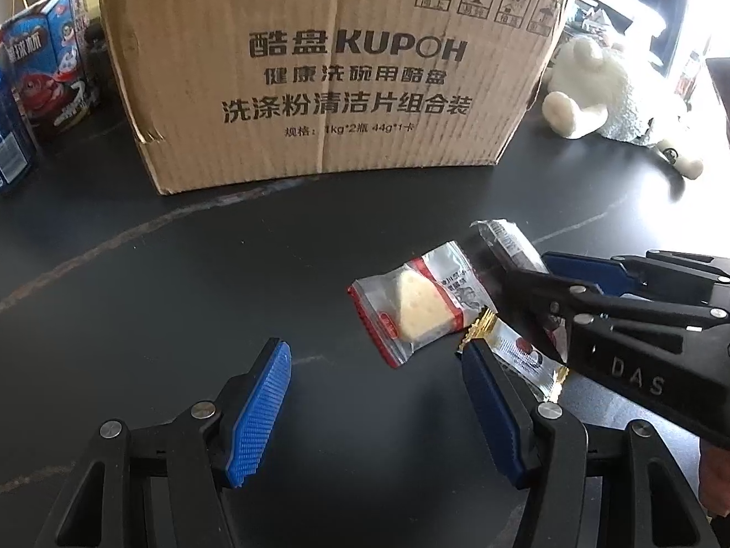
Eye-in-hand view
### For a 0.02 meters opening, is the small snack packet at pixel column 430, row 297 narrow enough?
No

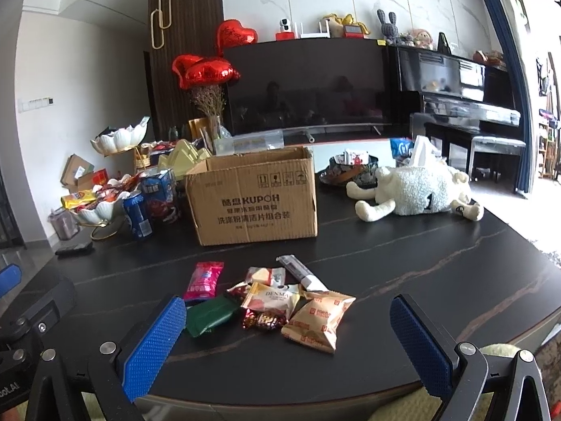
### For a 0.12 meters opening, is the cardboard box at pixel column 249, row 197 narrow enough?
No

